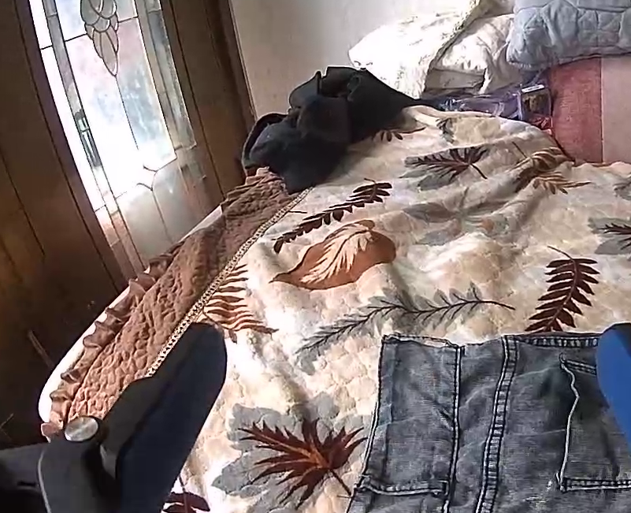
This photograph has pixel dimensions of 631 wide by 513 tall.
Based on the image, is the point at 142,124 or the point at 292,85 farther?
the point at 292,85

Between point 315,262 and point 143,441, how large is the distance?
54.5 cm

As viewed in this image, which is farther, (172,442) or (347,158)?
(347,158)

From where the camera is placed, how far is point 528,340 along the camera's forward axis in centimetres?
39.9

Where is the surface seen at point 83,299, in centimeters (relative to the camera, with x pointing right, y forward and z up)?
(-52.9, 100.4, -10.9)

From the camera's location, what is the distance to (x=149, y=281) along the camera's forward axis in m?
0.659

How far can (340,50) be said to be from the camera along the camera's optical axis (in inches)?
48.53

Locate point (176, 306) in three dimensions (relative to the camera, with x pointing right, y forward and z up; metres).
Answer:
(-0.176, 0.594, -0.065)

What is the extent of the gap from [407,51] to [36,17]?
780mm

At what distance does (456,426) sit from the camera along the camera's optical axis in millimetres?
353

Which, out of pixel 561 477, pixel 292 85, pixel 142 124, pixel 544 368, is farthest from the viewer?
pixel 292 85

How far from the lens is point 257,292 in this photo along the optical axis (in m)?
0.598

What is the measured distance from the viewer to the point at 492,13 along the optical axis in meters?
0.837

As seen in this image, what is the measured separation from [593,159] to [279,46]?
0.952m

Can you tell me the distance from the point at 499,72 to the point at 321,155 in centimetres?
35.7

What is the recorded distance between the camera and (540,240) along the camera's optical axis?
571 millimetres

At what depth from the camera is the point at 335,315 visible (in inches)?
21.34

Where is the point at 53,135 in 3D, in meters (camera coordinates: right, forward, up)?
(-0.562, 0.888, 0.227)

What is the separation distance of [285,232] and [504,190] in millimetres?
334

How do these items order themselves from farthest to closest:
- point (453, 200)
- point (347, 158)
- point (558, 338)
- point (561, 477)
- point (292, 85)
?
point (292, 85) → point (347, 158) → point (453, 200) → point (558, 338) → point (561, 477)

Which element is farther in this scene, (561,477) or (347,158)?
(347,158)

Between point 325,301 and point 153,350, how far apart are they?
213 millimetres

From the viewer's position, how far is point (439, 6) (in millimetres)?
1027
